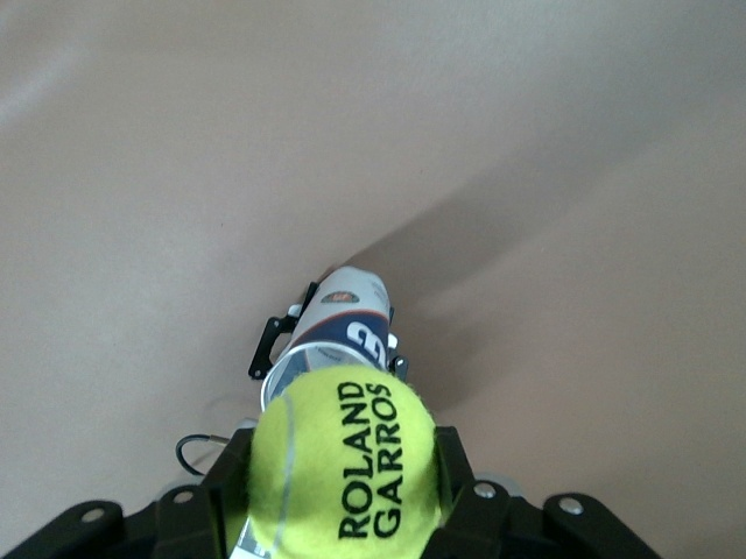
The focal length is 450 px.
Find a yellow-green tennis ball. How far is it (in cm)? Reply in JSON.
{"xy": [343, 465], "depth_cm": 11.5}
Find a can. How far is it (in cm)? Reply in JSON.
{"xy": [343, 325], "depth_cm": 28.0}
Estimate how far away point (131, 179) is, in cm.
43.7
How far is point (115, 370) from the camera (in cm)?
50.3
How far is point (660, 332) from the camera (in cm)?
46.3
